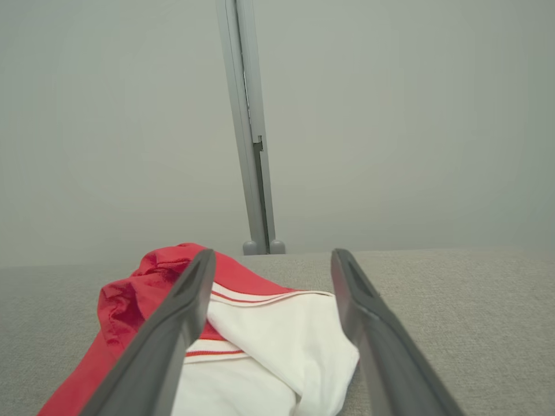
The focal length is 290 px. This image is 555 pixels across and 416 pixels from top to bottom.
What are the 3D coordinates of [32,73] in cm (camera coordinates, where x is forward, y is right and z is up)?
(63.9, -56.1, 31.0)

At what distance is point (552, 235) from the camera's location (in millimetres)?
644

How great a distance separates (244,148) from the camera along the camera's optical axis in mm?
661

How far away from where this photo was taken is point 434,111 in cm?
59.4

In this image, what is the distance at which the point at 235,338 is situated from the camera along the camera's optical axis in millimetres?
184

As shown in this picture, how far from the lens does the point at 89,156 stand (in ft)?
2.277

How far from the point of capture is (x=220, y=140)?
2.155ft

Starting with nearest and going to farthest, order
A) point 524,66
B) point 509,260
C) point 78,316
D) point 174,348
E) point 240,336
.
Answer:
point 174,348
point 240,336
point 78,316
point 509,260
point 524,66

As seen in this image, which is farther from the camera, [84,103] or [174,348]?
[84,103]

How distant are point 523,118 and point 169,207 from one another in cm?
79.3

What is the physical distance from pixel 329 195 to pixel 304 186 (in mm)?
61

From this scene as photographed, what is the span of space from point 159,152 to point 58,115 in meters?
0.258

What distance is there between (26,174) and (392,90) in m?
0.911

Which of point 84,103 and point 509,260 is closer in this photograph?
point 509,260

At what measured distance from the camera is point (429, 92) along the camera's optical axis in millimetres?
585

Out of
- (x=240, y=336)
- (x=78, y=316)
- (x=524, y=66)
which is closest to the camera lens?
(x=240, y=336)

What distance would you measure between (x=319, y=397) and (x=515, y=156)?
2.227 feet

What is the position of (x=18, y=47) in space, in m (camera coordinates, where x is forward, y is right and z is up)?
(0.623, -0.579, 0.362)

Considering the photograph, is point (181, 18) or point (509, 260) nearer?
point (509, 260)

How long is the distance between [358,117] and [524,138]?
333mm

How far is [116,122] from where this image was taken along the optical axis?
2.174ft

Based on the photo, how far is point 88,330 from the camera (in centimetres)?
26.7

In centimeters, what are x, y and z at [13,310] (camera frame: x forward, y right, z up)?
(31.4, -31.8, -12.2)
